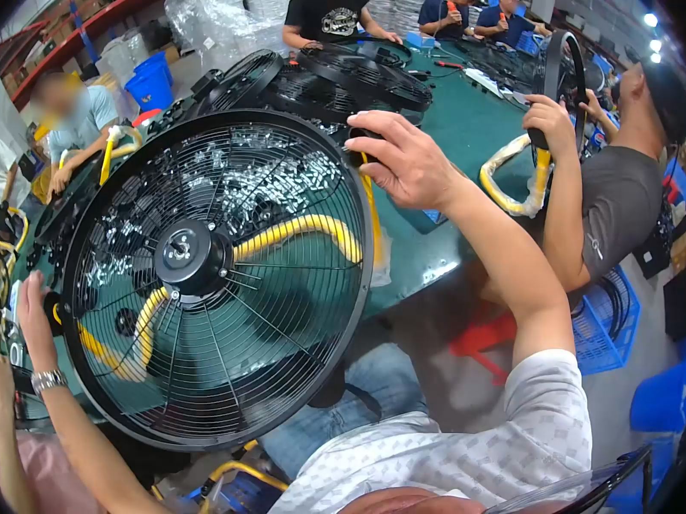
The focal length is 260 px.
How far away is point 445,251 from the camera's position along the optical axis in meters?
0.510

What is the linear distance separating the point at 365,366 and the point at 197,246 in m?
0.470

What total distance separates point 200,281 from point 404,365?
0.480 m

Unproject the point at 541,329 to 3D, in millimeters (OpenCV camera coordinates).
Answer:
(252, 89, 253)

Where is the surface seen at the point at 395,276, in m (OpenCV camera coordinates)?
(0.102, 0.037, 0.499)

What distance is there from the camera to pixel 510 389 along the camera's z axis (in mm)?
228

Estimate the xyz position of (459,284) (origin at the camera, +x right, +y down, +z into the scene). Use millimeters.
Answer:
(540, 123, 1132)

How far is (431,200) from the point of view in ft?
0.911

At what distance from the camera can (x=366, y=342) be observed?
113.4cm

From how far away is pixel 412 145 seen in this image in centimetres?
24.7

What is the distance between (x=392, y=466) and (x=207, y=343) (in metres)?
0.263

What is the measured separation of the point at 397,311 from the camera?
1193 millimetres

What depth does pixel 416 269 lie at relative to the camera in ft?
1.645

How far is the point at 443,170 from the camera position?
0.881 feet

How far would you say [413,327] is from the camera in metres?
1.162
